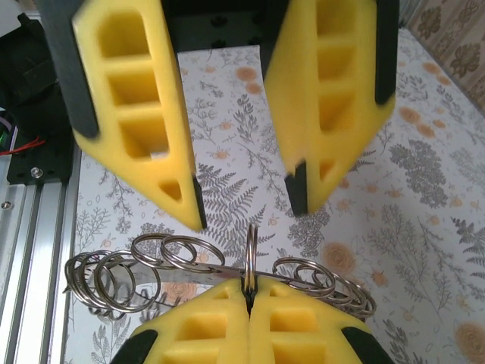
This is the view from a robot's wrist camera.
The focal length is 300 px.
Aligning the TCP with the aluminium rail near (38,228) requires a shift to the left.
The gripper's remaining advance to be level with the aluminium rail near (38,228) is 22.3 centimeters.
